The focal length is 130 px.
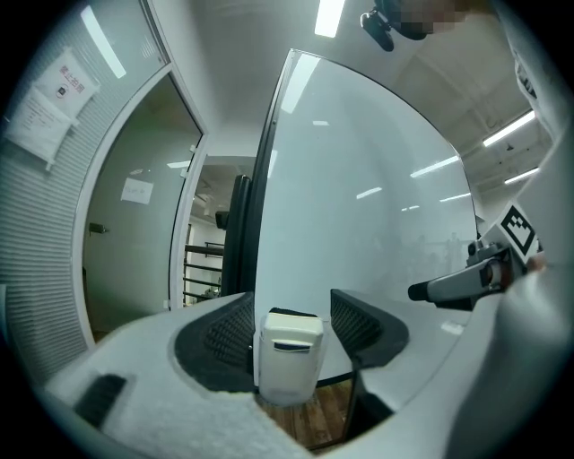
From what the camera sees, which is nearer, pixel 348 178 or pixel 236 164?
pixel 348 178

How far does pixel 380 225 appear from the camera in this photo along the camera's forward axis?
20.6 cm

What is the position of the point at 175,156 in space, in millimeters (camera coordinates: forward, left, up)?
(1033, 1155, 732)

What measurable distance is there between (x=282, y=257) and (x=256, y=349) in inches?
5.22

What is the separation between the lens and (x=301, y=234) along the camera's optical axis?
0.579 feet

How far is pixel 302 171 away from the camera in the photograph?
18.8 cm

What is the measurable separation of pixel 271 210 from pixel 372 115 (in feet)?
1.19

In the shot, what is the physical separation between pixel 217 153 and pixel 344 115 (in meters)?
1.75

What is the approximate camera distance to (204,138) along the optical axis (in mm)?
1327

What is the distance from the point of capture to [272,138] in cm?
18.5

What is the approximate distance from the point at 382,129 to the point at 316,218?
30.7cm

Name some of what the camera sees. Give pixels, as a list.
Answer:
- eraser (289,357)

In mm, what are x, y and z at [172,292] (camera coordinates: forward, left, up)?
(1103, 1252, -693)

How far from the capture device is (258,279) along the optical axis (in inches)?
6.24

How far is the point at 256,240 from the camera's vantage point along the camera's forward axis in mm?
162

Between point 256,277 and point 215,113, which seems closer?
point 256,277

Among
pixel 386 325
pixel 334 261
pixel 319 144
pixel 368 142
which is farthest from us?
pixel 368 142

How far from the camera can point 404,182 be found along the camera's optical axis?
0.24 meters
